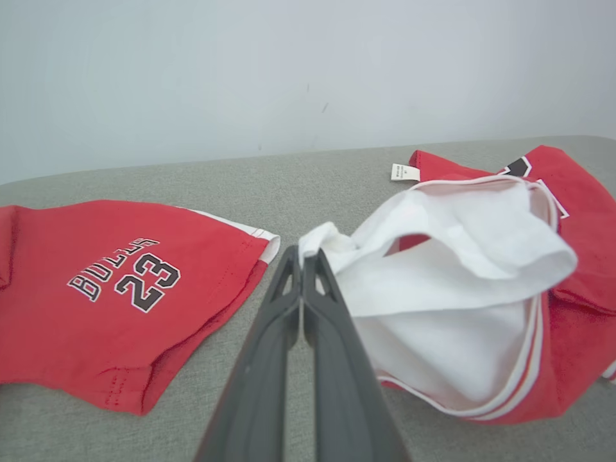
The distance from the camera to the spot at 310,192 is 31.7 cm.
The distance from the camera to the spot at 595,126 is 75.3 cm.
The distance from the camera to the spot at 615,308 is 16.4 cm.
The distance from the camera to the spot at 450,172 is 34.1 cm.
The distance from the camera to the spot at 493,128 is 67.1 cm.
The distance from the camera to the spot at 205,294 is 20.7 cm.
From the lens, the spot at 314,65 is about 49.1 cm away.
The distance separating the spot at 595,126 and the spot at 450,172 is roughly 71.0 cm.
